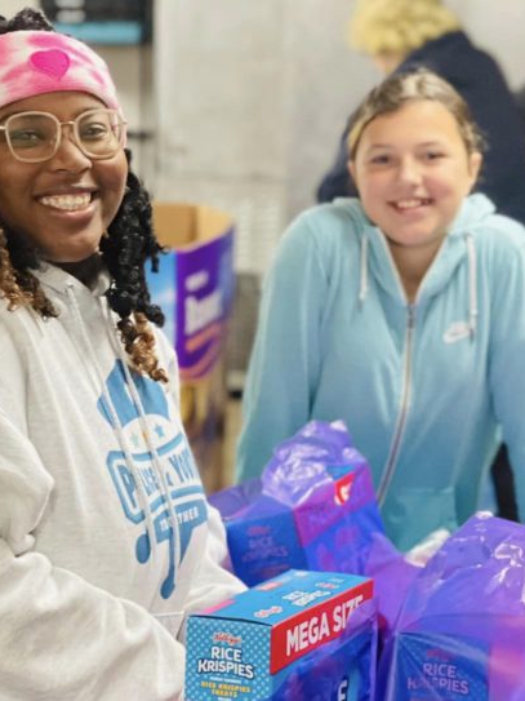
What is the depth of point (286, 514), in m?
2.43
